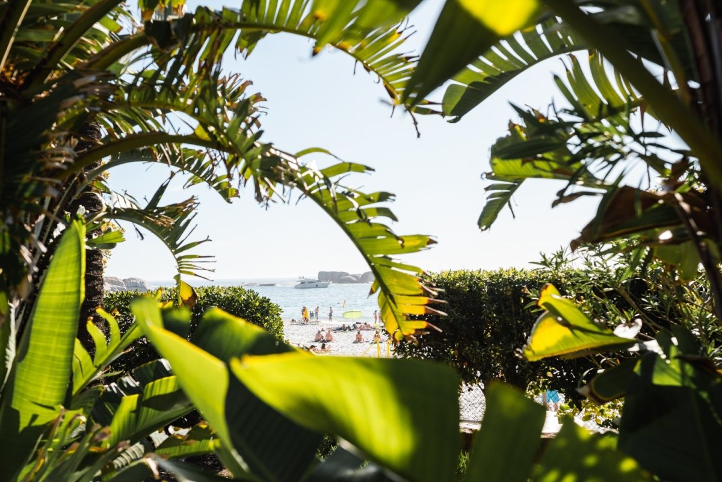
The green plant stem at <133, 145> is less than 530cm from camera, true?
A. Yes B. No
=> A
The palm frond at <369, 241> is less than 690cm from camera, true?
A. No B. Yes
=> B
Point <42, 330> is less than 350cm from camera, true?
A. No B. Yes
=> B
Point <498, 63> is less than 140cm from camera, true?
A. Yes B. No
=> B
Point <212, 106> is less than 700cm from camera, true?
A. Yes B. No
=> A
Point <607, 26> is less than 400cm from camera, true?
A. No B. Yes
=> B
